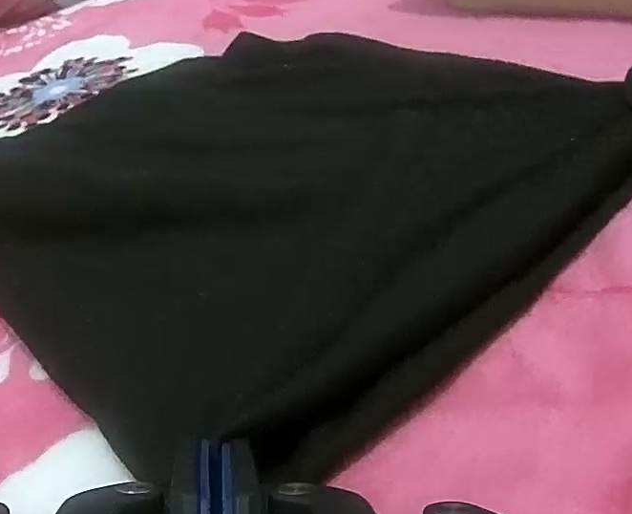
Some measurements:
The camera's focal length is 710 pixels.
How far back from the lens is the surface at (81,49)? [millimeters] A rough figure will do.
612
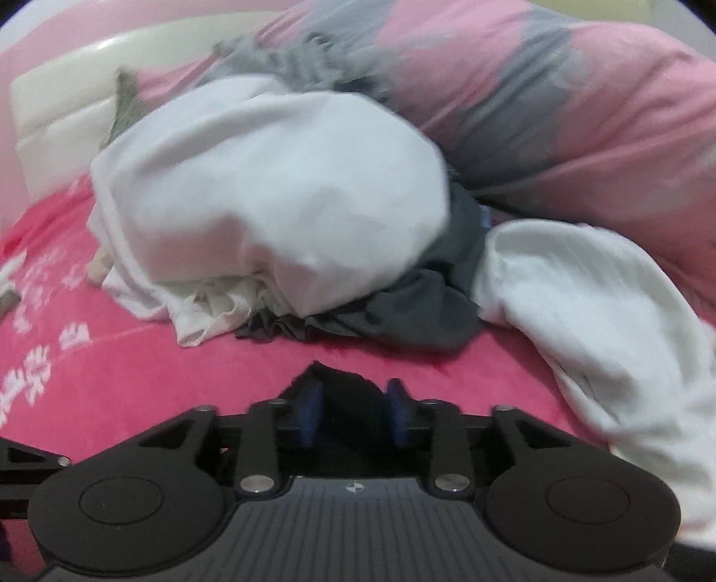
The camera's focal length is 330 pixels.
How far back from the lens is the surface at (343,168)? [millimeters] A rough figure will do.
193
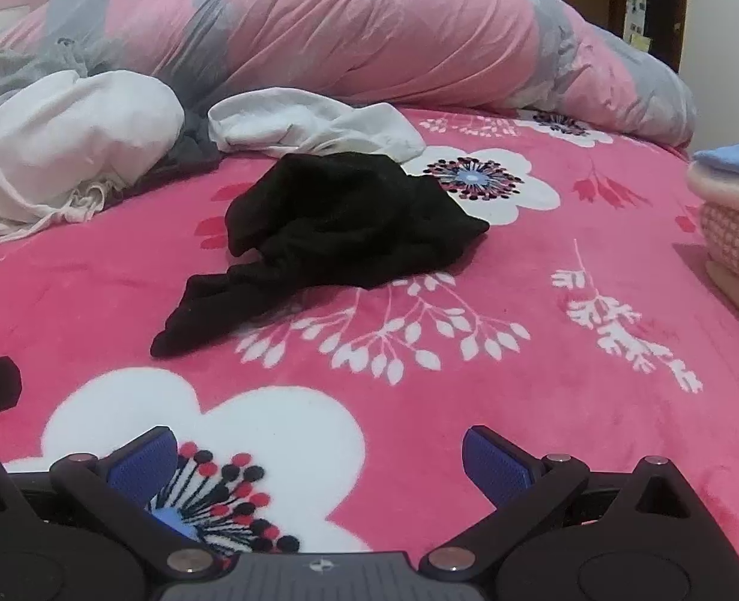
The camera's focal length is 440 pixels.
How far back from the lens is the surface at (111,92)? [millimeters] A rough figure will do.
465
